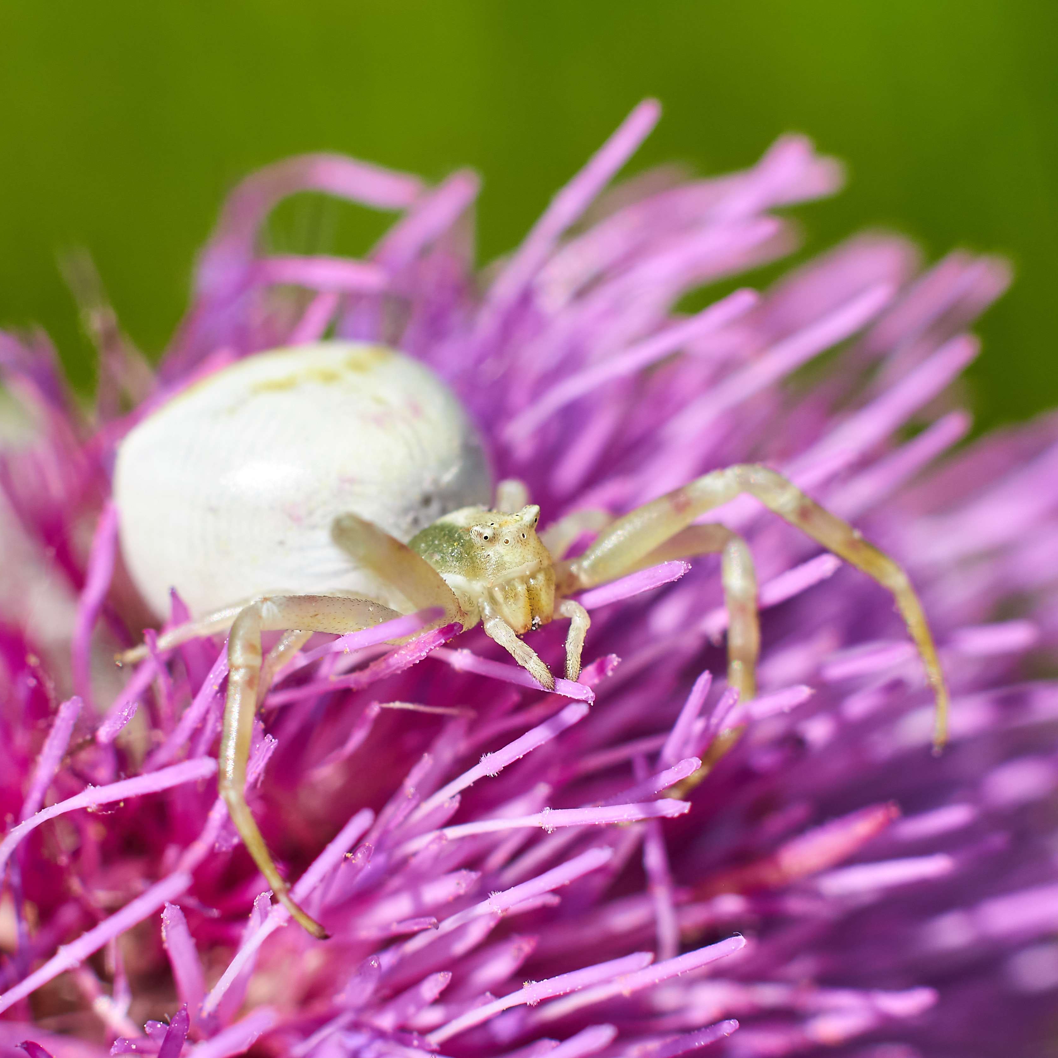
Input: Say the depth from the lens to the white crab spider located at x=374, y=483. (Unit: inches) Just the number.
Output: 1.5
